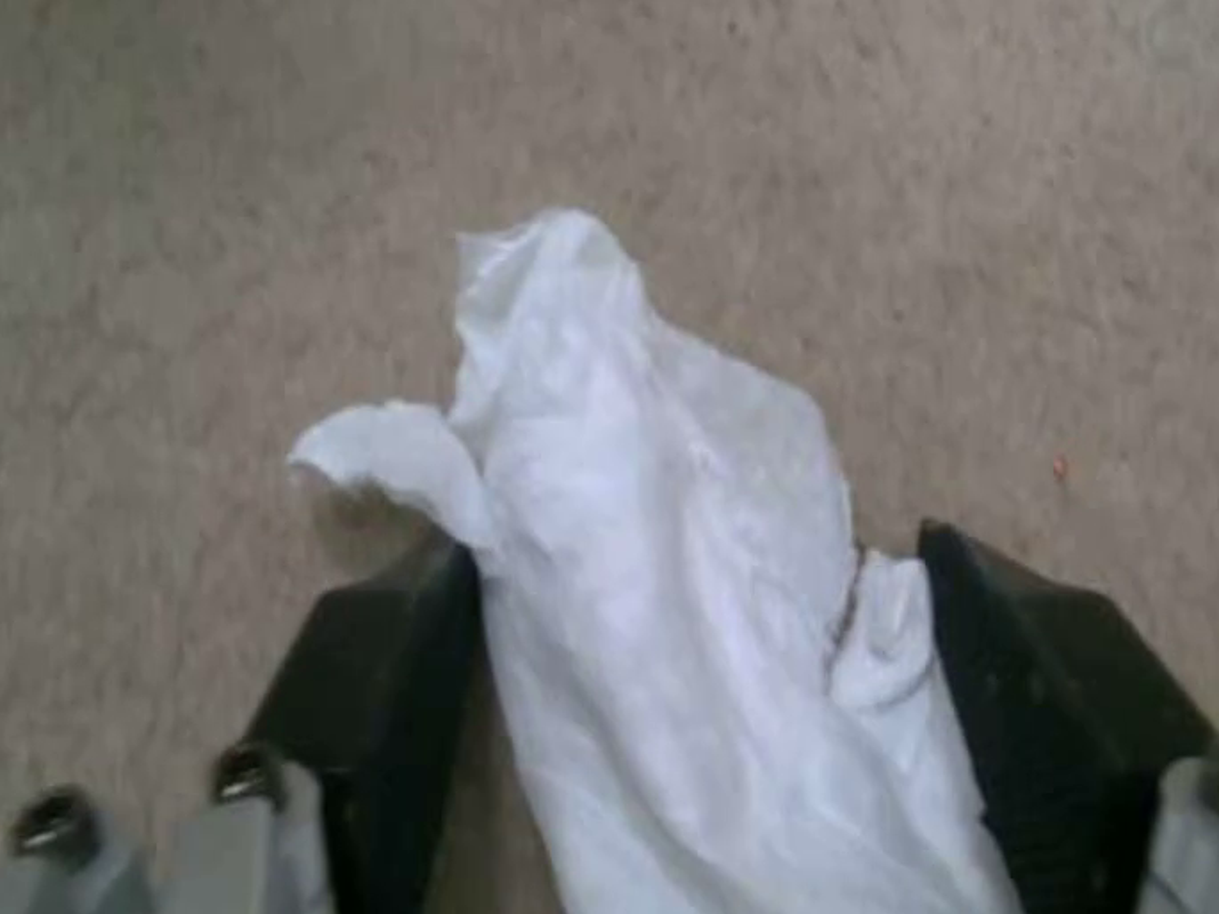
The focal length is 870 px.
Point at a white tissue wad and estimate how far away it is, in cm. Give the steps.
Location: (735, 735)
Endpoints: (534, 813), (930, 599)
Span in pixels = √((930 − 534)² + (813 − 599)²) = 450 px
Physical span ≈ 6.4 cm
Distance = focal length × physical span ÷ span in pixels = 870 × 6.4 ÷ 450 = 12.4 cm
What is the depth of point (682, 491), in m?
0.13
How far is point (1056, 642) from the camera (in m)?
0.10
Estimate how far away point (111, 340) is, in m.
0.15
